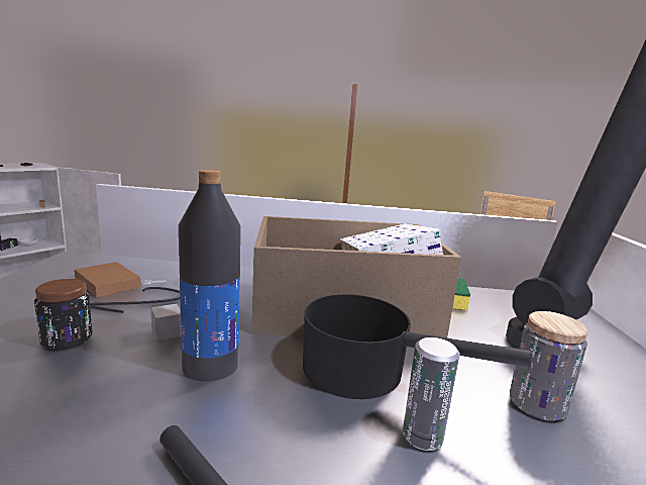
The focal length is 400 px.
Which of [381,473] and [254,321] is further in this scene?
[254,321]

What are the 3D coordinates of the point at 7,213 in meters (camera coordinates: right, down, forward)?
(-1.566, -0.143, 1.994)

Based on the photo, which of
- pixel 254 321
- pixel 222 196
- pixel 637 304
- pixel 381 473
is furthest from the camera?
pixel 637 304

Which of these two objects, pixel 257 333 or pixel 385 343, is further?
pixel 257 333

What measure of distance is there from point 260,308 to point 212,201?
0.26 metres

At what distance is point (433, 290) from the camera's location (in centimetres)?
75.7

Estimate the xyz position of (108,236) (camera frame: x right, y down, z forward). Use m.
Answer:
(-0.697, -0.018, 1.306)

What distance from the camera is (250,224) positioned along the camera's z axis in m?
1.27

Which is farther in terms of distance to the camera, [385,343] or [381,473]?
[385,343]

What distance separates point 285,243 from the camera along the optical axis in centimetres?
96.9

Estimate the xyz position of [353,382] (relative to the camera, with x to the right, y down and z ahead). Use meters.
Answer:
(0.045, 0.203, 0.585)

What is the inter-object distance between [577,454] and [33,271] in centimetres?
113.9

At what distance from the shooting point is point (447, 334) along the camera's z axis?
30.95 inches

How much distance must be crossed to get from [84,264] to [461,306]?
37.30 inches

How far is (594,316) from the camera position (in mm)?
947

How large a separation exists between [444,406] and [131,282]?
720mm

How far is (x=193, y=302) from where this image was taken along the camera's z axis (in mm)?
574

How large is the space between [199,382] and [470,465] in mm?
389

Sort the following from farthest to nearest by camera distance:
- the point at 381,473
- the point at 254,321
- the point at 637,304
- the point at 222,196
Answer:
the point at 637,304 > the point at 254,321 > the point at 222,196 > the point at 381,473

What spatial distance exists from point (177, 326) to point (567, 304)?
2.264 ft

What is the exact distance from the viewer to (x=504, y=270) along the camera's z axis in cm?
126.3

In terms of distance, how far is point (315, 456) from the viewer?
48.5cm

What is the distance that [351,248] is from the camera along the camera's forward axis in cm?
83.1
